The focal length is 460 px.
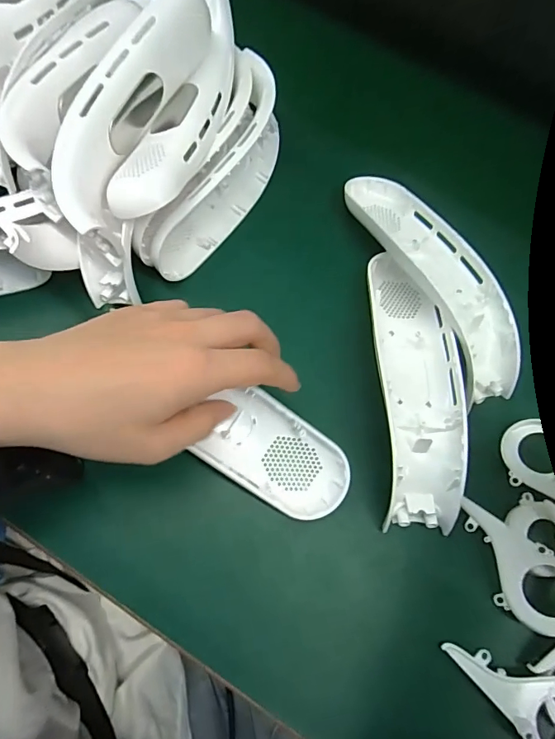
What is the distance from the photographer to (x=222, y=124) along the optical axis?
340 millimetres

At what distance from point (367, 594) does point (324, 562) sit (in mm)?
32

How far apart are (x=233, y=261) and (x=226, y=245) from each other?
0.56 inches

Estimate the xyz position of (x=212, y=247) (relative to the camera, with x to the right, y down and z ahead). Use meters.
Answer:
(-0.051, -0.095, 0.360)

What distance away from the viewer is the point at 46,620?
32.9 cm

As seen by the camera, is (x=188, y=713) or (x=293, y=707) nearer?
(x=293, y=707)

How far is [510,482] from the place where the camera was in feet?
0.997

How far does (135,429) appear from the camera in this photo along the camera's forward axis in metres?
0.217

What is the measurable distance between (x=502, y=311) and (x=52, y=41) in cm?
35.9

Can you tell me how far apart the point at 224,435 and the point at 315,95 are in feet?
1.084

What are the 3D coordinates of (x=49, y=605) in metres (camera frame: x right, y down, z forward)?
(-0.168, 0.174, 0.339)

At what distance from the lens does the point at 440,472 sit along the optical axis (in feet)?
0.927

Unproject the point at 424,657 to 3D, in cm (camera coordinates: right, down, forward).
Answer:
(8.8, 17.3, 27.6)

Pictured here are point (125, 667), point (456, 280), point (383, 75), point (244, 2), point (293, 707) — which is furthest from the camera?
point (244, 2)

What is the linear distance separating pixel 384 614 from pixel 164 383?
0.200 m

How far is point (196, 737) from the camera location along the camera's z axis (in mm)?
386

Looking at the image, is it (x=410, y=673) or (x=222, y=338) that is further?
(x=410, y=673)

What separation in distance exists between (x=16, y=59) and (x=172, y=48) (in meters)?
0.101

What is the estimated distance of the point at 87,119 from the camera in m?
0.287

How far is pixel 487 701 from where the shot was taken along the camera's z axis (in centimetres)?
26.5

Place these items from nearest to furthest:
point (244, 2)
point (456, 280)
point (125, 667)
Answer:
point (456, 280), point (125, 667), point (244, 2)

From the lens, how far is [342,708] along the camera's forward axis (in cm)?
26.9

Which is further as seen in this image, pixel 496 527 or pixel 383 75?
pixel 383 75
